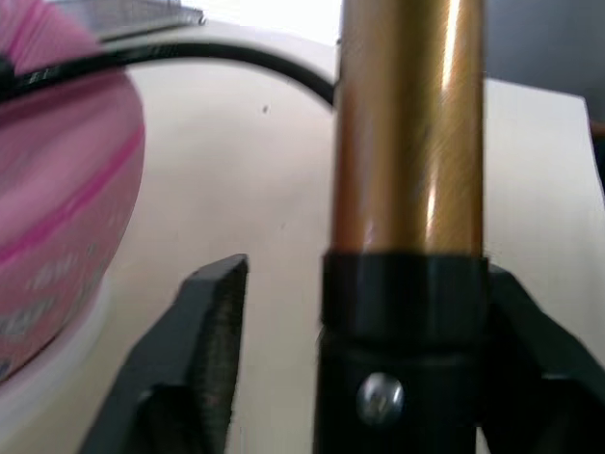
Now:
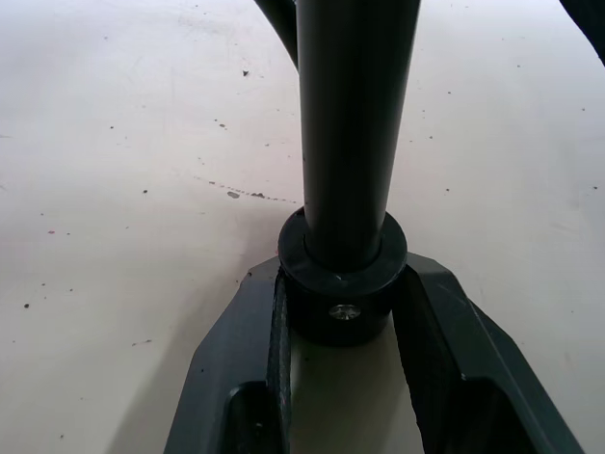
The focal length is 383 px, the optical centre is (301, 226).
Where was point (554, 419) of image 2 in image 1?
on the gripper
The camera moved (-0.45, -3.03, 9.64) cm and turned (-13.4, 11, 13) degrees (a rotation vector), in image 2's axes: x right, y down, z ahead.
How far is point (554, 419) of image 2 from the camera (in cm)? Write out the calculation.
Same point in image 1: it moves with the camera, so can't triangulate
Estimated depth ≈ 5.6 cm
